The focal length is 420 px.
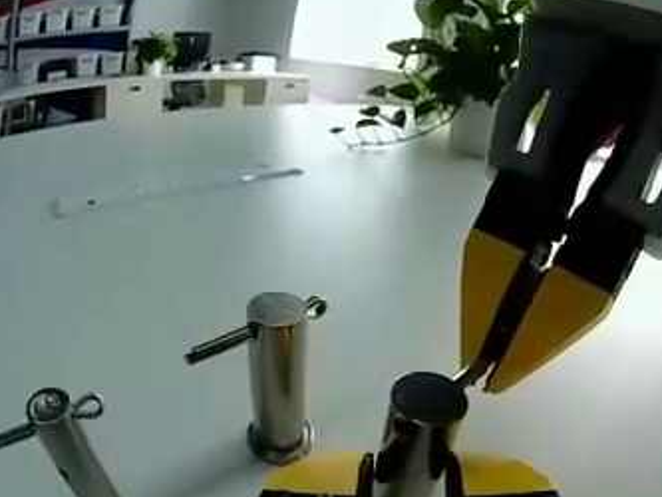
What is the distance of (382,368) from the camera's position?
201 millimetres

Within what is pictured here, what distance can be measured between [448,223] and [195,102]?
4.094 meters

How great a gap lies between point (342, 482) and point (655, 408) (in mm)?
196

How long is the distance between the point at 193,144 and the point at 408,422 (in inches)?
23.66

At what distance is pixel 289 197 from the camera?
1.367 feet

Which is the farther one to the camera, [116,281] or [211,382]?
[116,281]

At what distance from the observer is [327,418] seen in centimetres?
16.9

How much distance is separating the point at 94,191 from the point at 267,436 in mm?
365

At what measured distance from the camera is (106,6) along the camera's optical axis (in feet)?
12.438

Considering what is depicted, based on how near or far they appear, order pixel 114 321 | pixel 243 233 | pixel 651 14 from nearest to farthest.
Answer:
pixel 651 14, pixel 114 321, pixel 243 233

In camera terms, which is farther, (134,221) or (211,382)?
(134,221)

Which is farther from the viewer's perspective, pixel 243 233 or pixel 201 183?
pixel 201 183

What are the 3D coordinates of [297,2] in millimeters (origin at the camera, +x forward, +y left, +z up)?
(4007, 458, 2643)

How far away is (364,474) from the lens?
0.093m

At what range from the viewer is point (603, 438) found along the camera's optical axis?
0.155 m

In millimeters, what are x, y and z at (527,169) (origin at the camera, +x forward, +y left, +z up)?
(119, -60, 25)

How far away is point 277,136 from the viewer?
2.303 feet

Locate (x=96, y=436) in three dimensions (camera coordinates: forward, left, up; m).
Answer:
(0.142, 0.101, -0.074)

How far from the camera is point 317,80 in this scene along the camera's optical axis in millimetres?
3965

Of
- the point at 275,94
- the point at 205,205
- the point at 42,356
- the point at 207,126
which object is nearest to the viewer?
the point at 42,356

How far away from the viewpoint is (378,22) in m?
3.259

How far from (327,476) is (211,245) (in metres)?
0.239

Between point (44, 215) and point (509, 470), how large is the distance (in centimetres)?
41.3
